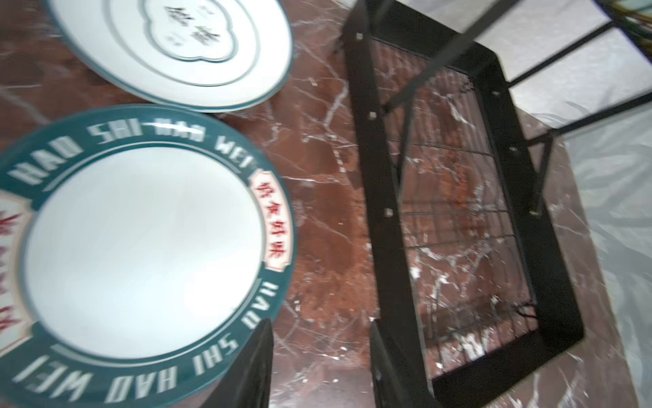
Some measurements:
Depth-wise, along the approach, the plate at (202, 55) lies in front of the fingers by 8.1 inches.
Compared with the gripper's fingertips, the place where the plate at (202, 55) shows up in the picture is higher.
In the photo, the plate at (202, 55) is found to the left of the gripper.
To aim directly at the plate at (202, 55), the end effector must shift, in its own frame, up.
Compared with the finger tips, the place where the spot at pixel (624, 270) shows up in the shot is higher.
